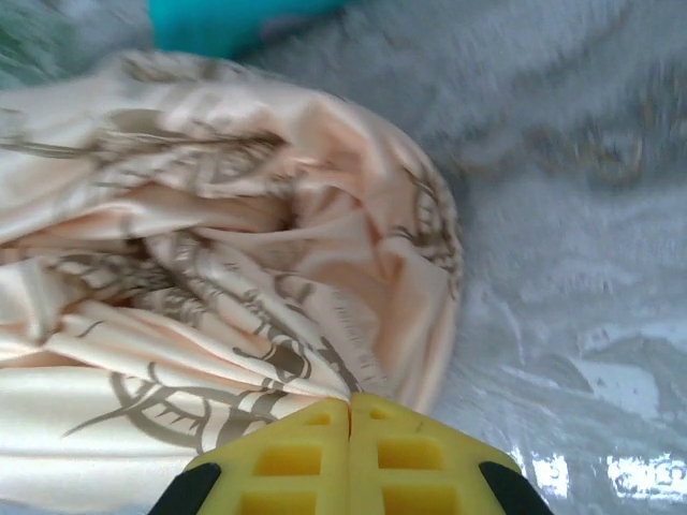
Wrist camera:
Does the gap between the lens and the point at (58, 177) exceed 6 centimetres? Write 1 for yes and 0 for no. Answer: 1
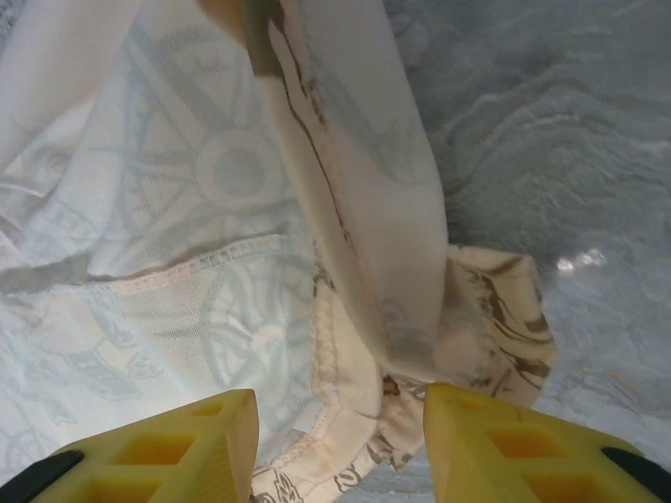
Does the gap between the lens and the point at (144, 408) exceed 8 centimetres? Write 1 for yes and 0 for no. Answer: 1
